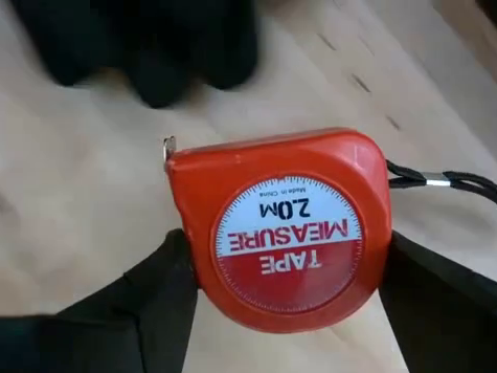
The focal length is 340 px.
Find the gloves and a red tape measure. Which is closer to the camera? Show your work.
Gloves: at (141, 42), depth ≈ 11.5 cm
Red tape measure: at (278, 231), depth ≈ 9.2 cm
Comparison: 9.2 < 11.5
Closer: red tape measure
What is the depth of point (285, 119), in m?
0.138
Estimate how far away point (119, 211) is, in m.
0.155
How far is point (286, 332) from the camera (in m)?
0.100
